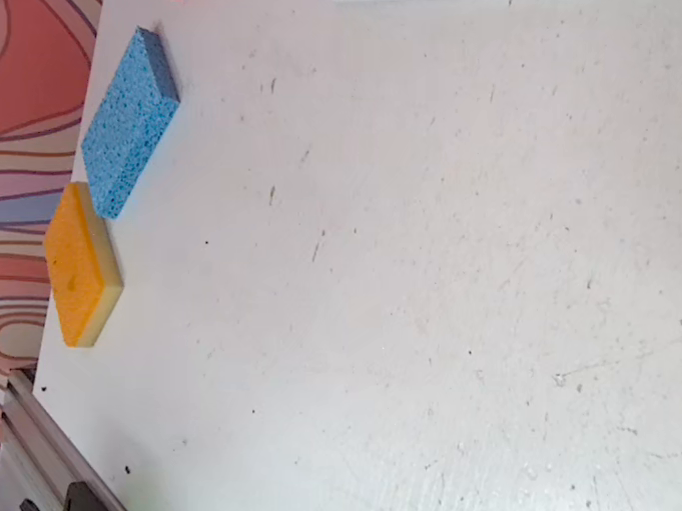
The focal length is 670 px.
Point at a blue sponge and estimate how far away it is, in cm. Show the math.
Pixel: (139, 102)
Edge pixels: (92, 196), (165, 51)
Apparent size = √((165 − 92)² + (196 − 51)²) = 162 px
Actual size ≈ 12.6 cm
Depth = focal length × actual size / apparent size = 670 × 12.6 / 162 = 52.1 cm
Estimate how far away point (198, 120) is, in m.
0.464
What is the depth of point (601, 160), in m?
0.253
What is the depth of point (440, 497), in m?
0.290
